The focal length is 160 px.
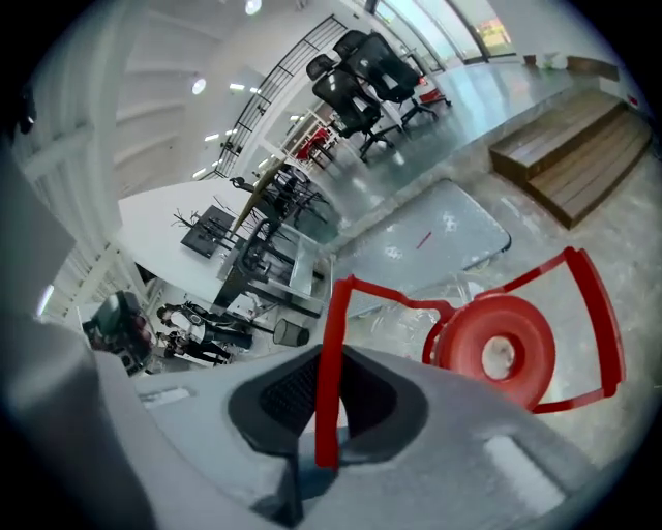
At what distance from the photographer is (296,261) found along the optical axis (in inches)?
38.65

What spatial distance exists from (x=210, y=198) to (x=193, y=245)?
5.196 ft

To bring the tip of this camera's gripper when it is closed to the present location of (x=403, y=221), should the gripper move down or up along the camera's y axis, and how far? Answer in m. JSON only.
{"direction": "up", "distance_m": 0.345}

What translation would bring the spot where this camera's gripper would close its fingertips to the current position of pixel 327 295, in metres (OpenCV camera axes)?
(-0.033, 0.231, 1.371)

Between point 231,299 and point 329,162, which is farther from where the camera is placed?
point 329,162

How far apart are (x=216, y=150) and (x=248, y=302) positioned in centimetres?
740.7

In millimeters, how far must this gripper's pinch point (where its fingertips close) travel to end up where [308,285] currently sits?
862

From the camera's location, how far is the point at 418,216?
869 millimetres

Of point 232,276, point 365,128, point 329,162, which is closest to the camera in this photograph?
point 232,276

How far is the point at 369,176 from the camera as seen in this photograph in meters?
1.405

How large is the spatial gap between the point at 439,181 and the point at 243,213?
68.78 inches

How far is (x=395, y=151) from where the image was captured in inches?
50.05

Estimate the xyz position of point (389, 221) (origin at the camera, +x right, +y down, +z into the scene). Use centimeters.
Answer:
(41.4, -32.1, 105.9)

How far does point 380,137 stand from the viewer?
1471 millimetres

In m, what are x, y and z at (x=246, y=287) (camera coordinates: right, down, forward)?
(-0.616, 0.155, 1.050)

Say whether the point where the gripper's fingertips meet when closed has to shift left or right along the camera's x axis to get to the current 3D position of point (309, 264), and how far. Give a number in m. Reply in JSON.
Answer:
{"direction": "left", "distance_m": 0.142}

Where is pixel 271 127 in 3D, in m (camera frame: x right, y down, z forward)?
(-2.280, -5.246, 4.586)

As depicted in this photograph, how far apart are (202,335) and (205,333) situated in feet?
0.196

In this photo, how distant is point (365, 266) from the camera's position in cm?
103.0

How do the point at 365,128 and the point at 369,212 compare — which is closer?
the point at 369,212

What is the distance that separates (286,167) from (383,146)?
2.997 m

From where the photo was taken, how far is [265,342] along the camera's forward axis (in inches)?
78.65

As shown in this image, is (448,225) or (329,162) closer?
(448,225)

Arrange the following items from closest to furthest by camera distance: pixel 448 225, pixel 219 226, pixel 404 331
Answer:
pixel 448 225 → pixel 404 331 → pixel 219 226

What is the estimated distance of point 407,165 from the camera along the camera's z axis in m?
1.026

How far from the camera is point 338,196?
1.750 m

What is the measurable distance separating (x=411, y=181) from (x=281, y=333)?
159.1cm
